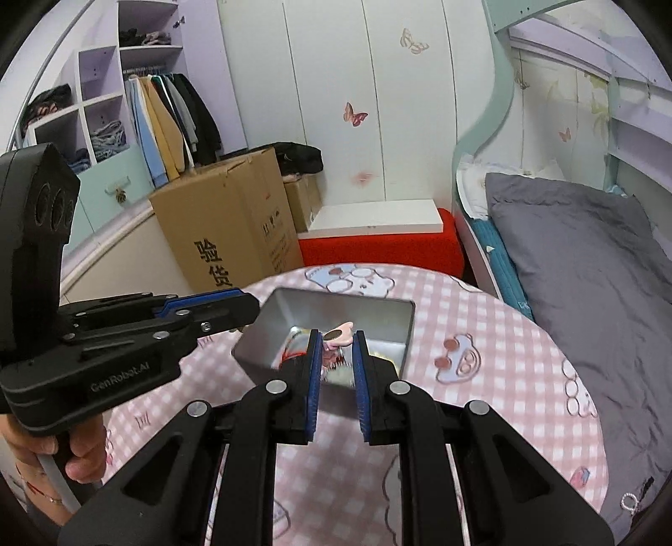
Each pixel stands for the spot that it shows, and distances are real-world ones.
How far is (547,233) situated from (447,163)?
0.67 meters

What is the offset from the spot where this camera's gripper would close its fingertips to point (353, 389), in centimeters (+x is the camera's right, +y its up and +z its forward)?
(1.1, -4.2, 3.6)

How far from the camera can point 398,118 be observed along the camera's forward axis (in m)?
1.09

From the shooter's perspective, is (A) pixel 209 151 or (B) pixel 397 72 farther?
(A) pixel 209 151

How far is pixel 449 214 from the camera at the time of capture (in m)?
1.28

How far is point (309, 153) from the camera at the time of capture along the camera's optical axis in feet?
3.63

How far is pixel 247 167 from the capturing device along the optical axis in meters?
0.76

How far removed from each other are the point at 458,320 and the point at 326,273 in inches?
7.76

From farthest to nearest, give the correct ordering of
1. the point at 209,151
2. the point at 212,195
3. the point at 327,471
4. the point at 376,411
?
the point at 209,151 → the point at 212,195 → the point at 327,471 → the point at 376,411

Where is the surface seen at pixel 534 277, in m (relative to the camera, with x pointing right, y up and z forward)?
(0.572, -0.012, 0.584)

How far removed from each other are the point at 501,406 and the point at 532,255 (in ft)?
2.20

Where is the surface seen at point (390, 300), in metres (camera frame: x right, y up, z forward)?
(0.049, -0.024, 0.227)

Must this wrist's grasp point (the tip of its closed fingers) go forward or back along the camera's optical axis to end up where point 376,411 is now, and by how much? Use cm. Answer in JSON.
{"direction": "back", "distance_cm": 5.7}

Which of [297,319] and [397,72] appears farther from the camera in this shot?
[397,72]

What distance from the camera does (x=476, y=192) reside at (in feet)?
3.40

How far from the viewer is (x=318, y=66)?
977 mm

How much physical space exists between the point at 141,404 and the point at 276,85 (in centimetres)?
141.0

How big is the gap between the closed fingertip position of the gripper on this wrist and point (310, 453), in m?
0.13

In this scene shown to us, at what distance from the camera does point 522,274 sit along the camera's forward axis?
63.7 centimetres

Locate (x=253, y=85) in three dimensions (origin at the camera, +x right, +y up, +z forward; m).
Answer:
(-0.436, 1.004, 1.064)

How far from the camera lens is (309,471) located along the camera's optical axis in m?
0.17

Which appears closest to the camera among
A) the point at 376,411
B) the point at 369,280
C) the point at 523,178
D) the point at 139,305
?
the point at 376,411

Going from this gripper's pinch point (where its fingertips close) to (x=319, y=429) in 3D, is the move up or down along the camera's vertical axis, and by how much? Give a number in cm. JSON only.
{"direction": "down", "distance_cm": 10.1}

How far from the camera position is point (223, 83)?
1.02 meters

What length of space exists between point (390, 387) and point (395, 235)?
1.10m

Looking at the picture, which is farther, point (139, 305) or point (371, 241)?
point (371, 241)

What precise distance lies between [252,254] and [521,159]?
140.9cm
